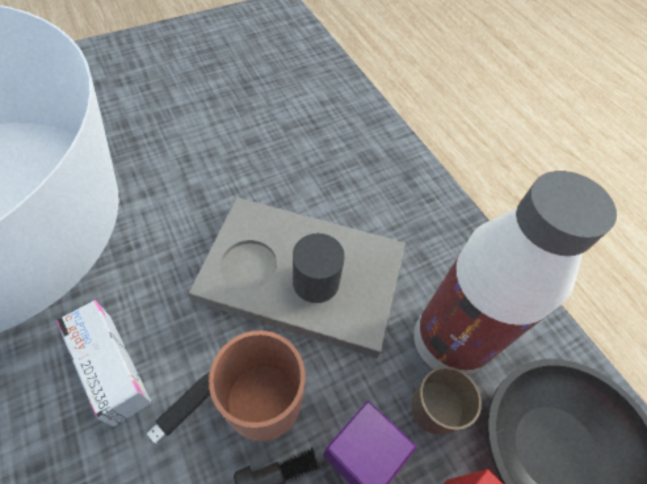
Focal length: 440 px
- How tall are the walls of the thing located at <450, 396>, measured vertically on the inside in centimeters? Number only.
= 2.4
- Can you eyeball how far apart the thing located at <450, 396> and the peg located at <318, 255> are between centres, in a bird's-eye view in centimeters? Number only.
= 10.3
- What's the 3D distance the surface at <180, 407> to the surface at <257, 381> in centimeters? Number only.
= 4.5
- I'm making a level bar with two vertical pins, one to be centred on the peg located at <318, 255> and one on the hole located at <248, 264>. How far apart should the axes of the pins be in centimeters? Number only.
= 4.6
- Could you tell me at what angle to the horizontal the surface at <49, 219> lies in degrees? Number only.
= 81
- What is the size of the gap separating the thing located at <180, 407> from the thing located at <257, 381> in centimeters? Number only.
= 0.5
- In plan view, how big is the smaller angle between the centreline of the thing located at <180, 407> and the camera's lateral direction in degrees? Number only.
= 48
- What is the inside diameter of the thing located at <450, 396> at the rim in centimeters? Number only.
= 3.0
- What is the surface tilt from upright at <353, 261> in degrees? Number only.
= 90
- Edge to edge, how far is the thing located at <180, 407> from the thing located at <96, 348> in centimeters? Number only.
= 1.0
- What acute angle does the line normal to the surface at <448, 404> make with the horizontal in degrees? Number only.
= 90
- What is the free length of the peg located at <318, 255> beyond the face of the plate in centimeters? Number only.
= 3.4
